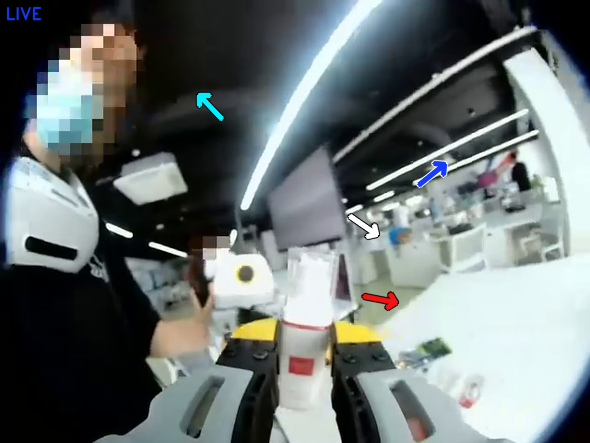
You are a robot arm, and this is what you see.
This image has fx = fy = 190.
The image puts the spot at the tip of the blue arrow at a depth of 14.3 feet.
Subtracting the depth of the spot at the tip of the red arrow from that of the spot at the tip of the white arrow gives 3.3 feet.
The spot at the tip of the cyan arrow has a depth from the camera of 4.9 feet.
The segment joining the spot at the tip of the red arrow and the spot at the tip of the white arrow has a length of 4.5 feet.
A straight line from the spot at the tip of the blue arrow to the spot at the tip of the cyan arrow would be 19.3 feet long.
